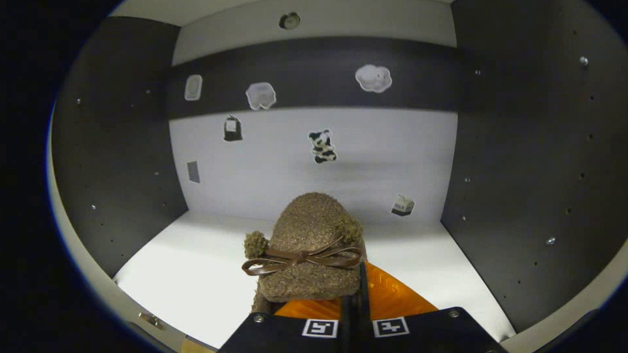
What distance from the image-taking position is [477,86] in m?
0.18

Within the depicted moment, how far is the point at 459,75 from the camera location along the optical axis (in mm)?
216

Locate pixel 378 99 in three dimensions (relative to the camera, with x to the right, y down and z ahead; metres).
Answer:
(0.086, -0.122, 0.259)

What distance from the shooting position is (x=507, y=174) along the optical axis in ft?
0.48

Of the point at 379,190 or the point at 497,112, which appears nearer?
the point at 497,112

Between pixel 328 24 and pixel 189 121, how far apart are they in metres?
0.29

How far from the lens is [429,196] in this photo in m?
0.31

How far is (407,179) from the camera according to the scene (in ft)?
0.99

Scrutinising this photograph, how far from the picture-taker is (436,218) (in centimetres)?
32.5

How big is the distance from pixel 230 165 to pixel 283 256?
0.23 metres

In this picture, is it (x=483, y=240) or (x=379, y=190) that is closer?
(x=483, y=240)

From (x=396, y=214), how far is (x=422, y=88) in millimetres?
238

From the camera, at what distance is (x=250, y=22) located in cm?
23.2

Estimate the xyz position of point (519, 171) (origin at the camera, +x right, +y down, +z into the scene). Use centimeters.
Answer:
(19.6, -0.1, 12.7)

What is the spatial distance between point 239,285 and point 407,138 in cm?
32.6

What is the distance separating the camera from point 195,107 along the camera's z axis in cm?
30.7
